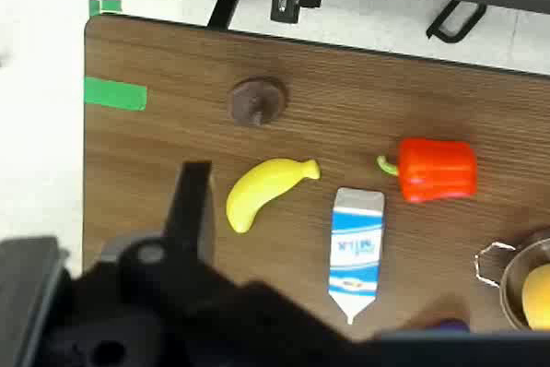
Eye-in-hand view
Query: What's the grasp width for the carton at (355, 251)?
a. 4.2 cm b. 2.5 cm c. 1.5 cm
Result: a. 4.2 cm
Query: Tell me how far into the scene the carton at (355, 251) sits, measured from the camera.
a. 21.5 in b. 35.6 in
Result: a. 21.5 in
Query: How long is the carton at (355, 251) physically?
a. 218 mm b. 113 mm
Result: b. 113 mm
